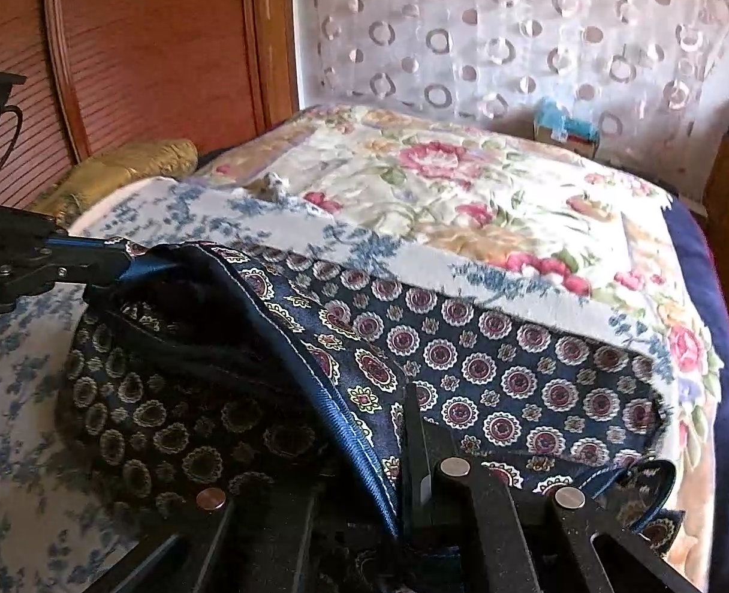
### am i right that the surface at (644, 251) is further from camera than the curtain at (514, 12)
no

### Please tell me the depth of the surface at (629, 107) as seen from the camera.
1.34 m

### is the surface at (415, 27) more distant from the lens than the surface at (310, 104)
no

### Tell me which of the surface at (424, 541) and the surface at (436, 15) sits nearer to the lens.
the surface at (424, 541)

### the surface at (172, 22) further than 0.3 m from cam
yes

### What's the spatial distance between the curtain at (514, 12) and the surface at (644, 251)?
1.33 m

